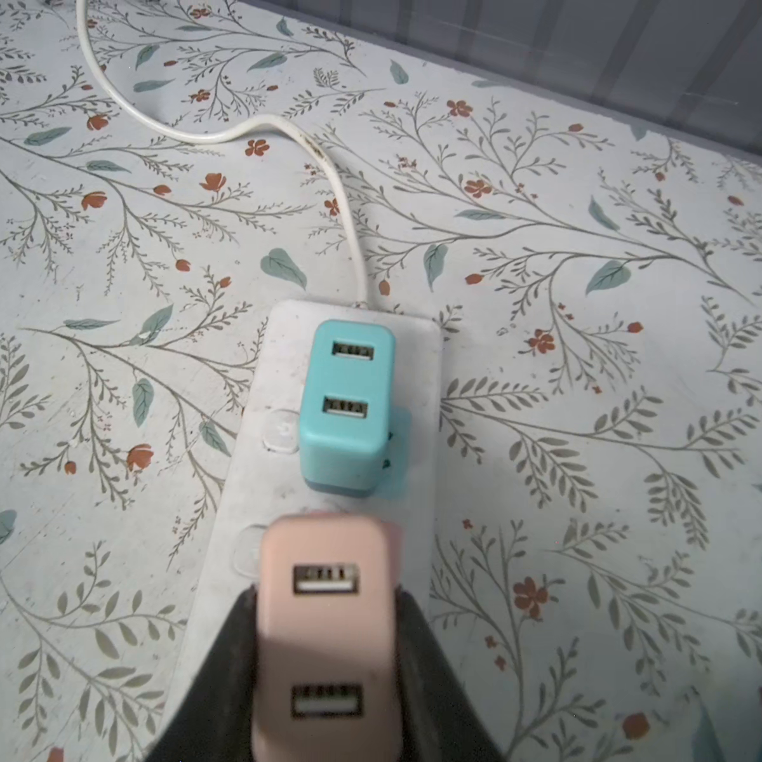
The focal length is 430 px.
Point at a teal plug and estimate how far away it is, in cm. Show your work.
Location: (348, 387)
Endpoints: (301, 403), (389, 413)
Apparent size = √((389 − 301)² + (413 − 403)²) = 89 px
Physical size ≈ 2.5 cm
Depth = focal length × physical size / apparent size = 430 × 2.5 / 89 = 12.1 cm
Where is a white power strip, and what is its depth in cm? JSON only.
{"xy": [268, 490], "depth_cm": 15.7}
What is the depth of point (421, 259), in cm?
24.4
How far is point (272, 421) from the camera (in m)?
0.168
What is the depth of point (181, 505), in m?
0.185
